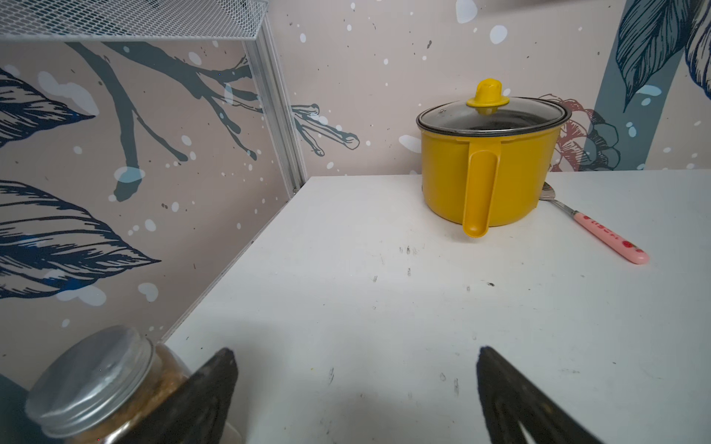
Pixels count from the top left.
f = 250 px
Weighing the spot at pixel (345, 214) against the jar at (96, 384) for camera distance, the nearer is the jar at (96, 384).
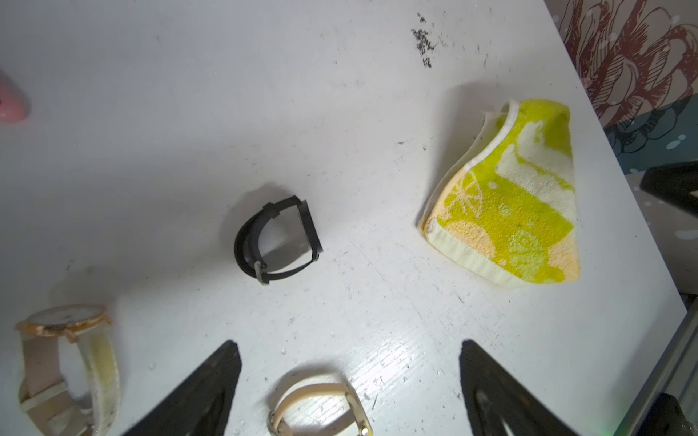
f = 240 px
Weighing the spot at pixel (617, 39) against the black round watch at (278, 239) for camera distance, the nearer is the black round watch at (278, 239).
